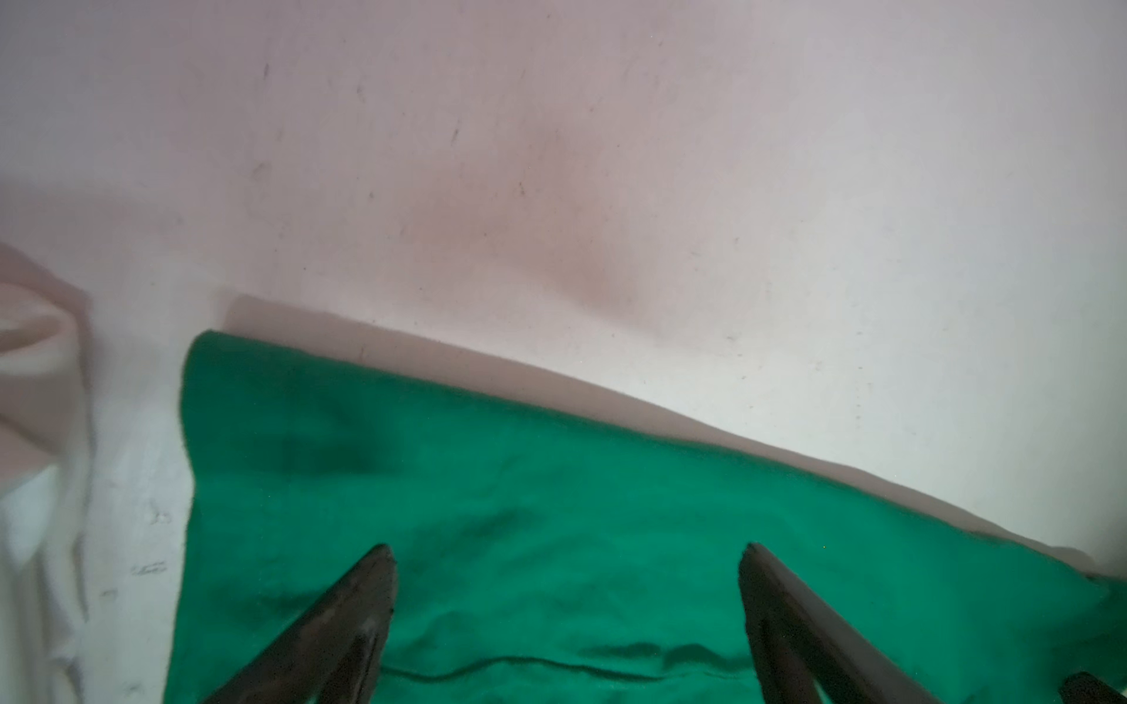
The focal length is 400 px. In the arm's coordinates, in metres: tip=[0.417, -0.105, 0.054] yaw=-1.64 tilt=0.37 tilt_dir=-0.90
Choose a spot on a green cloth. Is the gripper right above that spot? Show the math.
Green cloth: at (569, 531)
Where the gripper would land: (528, 480)
Error right in the picture ≈ 0.016 m
Error up in the picture ≈ -0.023 m
Picture right, in the arm's axes = (cos(yaw), sin(yaw)) = (cos(-1.64), sin(-1.64)) = (-0.069, -0.998)
Picture up, in the arm's axes = (-sin(yaw), cos(yaw)) = (0.998, -0.069)
Move = error right × picture right + error up × picture up = 0.016 × (-0.069, -0.998) + (-0.023) × (0.998, -0.069) = (-0.024, -0.014) m
Goal = tip + move = (0.417, -0.105) + (-0.024, -0.014) = (0.393, -0.119) m
Distance to move = √((-0.024)² + (-0.014)²) = 0.028 m
Lined up (within 0.02 m)? 0.028 ≥ 0.02, so no
